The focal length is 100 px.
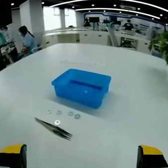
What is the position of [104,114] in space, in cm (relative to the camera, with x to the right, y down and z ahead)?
(5.8, 8.7, 28.2)

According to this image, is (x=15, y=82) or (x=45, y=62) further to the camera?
(x=45, y=62)

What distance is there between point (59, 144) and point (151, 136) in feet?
0.778

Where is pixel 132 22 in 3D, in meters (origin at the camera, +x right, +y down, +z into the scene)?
(2.540, -3.301, 4.355)

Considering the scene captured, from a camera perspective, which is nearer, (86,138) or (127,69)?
(86,138)

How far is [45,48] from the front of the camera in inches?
39.75

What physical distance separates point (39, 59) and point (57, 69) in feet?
0.958

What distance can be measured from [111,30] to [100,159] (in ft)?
4.401

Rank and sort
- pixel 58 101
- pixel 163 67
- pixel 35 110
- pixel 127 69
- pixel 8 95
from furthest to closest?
1. pixel 163 67
2. pixel 127 69
3. pixel 8 95
4. pixel 58 101
5. pixel 35 110

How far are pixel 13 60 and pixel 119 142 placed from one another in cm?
238.8

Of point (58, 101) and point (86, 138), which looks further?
point (58, 101)

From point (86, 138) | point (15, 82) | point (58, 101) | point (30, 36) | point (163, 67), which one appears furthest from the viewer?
point (30, 36)

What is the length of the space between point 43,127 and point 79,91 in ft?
0.468

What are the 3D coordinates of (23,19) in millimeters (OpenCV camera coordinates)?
(-2116, -2419, 2745)

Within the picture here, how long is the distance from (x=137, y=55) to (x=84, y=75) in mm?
610

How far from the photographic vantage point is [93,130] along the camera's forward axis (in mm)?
240

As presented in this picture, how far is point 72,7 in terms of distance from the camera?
4.842 meters

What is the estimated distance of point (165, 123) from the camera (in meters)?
0.232

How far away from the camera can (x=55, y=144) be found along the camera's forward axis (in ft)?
0.673

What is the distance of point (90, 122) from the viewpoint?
0.261 meters

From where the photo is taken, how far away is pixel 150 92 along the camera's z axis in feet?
1.190

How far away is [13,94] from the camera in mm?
370

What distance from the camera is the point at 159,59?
30.37 inches
